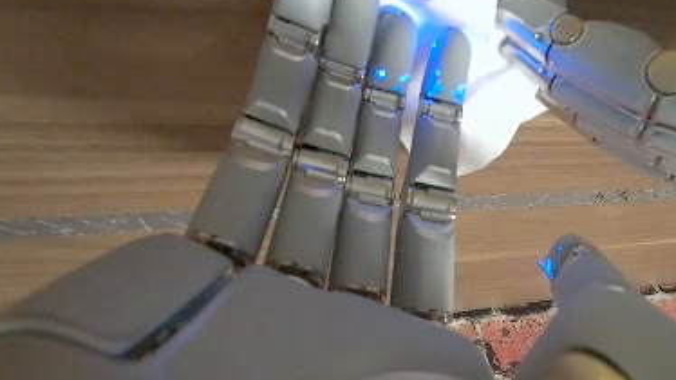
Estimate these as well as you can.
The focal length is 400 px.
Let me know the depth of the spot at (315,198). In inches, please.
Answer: 4.3 in from the camera.
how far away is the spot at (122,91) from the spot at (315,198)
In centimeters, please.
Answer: Straight line: 9.0 cm.
